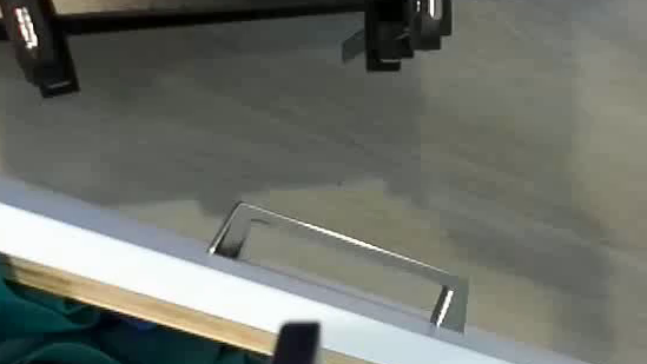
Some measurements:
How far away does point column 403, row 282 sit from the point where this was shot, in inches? 19.2
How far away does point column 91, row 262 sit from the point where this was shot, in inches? 14.5
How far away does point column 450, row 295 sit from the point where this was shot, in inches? 19.0
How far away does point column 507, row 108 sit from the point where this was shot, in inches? 51.8
